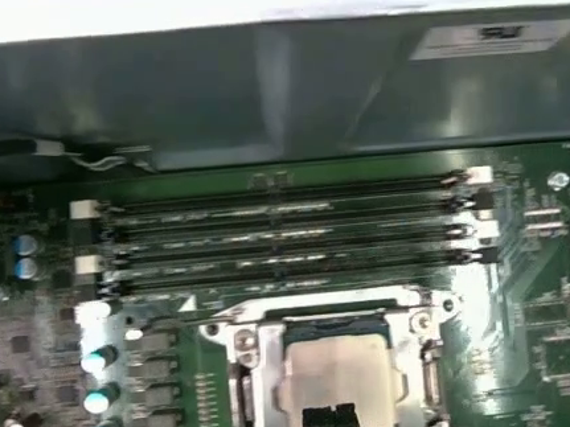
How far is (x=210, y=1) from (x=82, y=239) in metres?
0.148

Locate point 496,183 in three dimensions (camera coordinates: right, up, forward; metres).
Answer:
(0.087, 0.012, 0.213)

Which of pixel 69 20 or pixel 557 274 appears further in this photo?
pixel 557 274

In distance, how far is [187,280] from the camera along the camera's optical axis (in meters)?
0.207

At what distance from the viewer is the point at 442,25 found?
9.5cm

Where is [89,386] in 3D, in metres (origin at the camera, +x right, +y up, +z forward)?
(-0.076, -0.067, 0.203)

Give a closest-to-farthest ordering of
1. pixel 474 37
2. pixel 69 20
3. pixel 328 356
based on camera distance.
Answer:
1. pixel 69 20
2. pixel 474 37
3. pixel 328 356

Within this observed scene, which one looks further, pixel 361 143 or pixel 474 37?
pixel 361 143

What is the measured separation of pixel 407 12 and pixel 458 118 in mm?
114

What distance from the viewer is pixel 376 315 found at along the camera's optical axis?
0.204 metres

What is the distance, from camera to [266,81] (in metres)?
0.121

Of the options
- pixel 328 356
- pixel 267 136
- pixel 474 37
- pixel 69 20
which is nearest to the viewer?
pixel 69 20

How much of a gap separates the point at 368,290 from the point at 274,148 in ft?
0.218

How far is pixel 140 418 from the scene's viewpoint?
0.202 m

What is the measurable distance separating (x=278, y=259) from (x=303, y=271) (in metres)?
0.011

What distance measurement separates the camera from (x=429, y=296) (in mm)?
205

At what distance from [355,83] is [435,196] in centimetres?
9.6

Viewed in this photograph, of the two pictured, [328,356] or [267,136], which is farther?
[328,356]

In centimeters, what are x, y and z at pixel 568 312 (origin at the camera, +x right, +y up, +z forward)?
(11.6, -4.1, 21.0)

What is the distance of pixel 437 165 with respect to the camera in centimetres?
21.1

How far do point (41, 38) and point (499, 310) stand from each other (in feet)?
0.643

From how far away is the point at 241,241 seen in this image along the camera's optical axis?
0.682 ft

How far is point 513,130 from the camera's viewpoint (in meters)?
0.199
